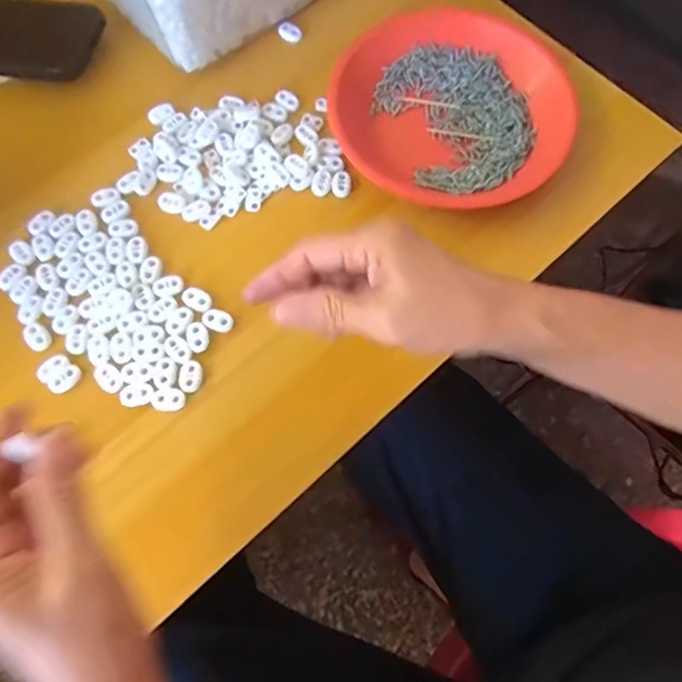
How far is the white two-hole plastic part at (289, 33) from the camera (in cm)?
49.8
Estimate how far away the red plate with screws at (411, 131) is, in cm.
45.4
